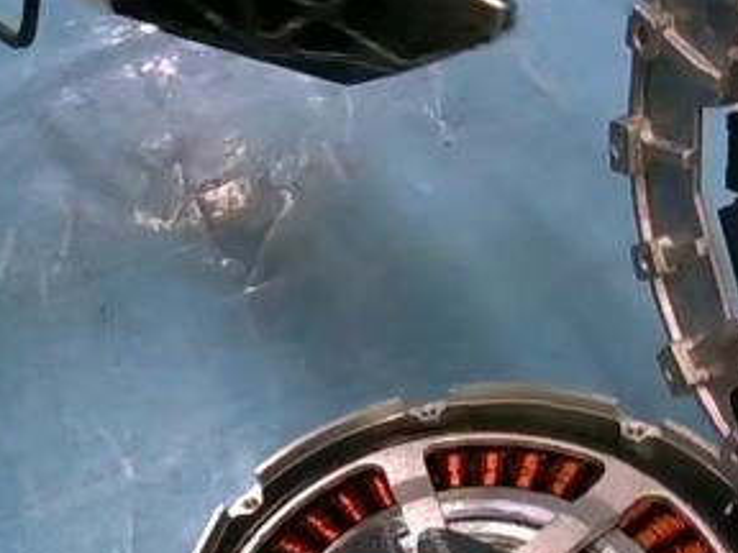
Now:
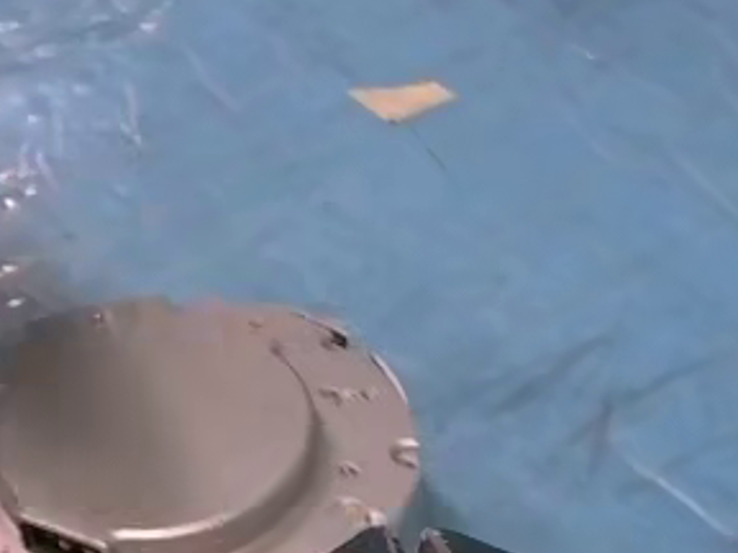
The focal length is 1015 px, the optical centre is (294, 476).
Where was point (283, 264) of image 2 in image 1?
[621, 300]
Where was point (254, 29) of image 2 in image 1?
[591, 2]
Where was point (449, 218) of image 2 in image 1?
out of view
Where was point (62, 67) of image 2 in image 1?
hidden
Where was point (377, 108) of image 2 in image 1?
out of view
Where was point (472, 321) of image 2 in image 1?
out of view
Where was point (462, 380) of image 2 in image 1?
out of view
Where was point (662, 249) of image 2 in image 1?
out of view
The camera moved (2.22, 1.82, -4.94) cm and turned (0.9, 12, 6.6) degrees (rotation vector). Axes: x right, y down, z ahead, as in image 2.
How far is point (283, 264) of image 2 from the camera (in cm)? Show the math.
Same point in image 1: (621, 300)
Lens distortion: small
With the camera's turn undone = (621, 300) rotated by (-0.9, -12, -6.6) degrees = (378, 300)
Parallax in x = 378 - 283 = 95 px
Pixels from centre = 378 - 294 = 84 px
Depth = (focal length * move right - pixels from centre * move ahead) / parallax = (1015 * 2.22 - 84 * (-4.94)) / 95 = (2253.3 - (-414.96)) / 95 = 2668.26 / 95 = 28.1 cm
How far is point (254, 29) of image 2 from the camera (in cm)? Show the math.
Same point in image 1: (591, 2)
Lens distortion: too large to triangulate
Estimated depth ~ 35.8 cm
